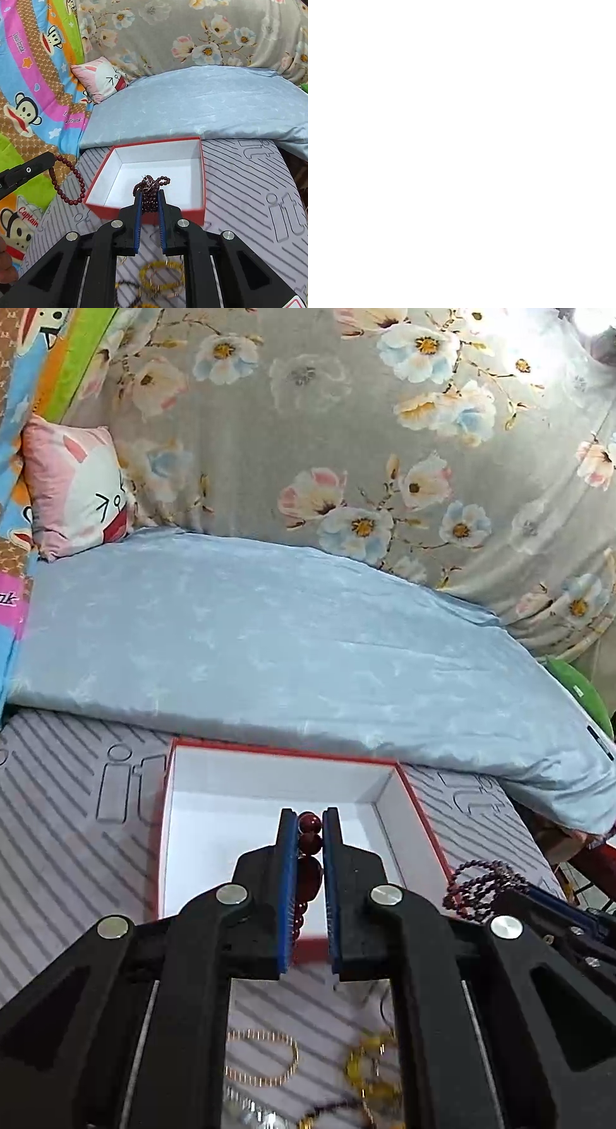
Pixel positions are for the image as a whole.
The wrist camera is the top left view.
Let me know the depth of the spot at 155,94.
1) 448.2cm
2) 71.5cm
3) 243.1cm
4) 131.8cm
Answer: 2
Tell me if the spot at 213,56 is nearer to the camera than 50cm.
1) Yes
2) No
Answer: 2
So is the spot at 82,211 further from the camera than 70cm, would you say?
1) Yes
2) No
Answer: 2
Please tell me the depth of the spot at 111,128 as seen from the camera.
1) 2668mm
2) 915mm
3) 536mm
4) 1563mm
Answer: 3
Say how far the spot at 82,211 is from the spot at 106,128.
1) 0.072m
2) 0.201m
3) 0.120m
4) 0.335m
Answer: 4
